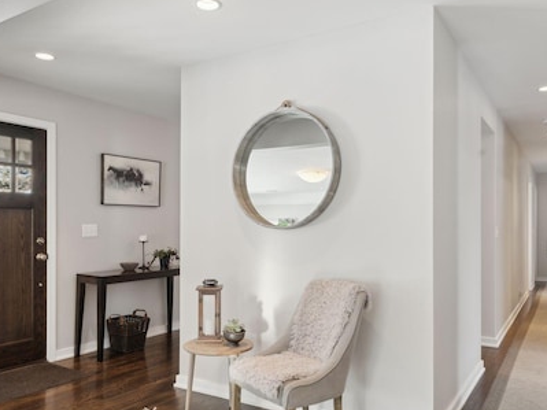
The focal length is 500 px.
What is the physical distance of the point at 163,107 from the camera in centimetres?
490

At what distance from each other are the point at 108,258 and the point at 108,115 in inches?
53.8

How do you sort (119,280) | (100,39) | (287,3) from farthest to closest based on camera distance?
(119,280), (100,39), (287,3)

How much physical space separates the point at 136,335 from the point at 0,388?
1.28 metres

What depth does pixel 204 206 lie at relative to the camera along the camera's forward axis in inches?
139

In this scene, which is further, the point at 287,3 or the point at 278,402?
the point at 287,3

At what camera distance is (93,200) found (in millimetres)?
4629

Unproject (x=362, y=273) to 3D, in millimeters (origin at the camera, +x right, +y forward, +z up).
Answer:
(513, 2867, -398)

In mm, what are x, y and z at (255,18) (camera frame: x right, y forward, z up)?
(-102, 2870, 1045)

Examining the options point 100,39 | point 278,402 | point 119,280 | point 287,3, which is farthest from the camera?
point 119,280

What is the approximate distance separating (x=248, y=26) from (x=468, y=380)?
2.78 metres

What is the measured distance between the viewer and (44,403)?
3.17m

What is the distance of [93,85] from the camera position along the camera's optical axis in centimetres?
418

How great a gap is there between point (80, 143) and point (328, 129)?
8.49 feet

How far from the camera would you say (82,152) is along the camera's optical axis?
4552mm

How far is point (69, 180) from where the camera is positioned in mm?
4418

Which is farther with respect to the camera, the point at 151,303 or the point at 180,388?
the point at 151,303

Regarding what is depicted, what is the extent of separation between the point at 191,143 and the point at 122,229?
5.68 ft

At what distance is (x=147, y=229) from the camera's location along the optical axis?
519cm

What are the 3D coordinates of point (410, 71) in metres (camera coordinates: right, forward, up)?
(0.74, 2.77, 0.72)

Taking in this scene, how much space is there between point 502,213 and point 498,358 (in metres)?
1.67

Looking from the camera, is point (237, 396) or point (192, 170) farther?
point (192, 170)

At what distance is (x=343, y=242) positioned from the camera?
2.95 meters
